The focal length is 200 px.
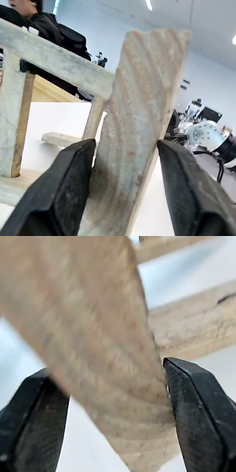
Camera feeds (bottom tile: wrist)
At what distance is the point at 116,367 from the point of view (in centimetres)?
7.0

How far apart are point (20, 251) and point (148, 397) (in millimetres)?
63

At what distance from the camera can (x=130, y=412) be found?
0.250 feet

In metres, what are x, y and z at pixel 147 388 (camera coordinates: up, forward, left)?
(-0.013, 0.077, -0.011)

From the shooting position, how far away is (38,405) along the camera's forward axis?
61 mm

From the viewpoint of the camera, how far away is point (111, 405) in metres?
0.073

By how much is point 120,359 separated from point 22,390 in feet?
0.111

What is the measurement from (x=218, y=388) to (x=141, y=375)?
2.5 cm

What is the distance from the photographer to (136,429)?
8.0cm

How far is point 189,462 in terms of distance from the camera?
68 millimetres

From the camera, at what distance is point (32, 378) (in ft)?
0.226

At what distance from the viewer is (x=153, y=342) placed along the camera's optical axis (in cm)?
7.9

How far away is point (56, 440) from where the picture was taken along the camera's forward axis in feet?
0.232

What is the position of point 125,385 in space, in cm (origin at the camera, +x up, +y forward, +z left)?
(-1.1, 7.3, -0.3)

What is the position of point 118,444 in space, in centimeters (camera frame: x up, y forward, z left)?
(-3.8, 8.5, 0.0)
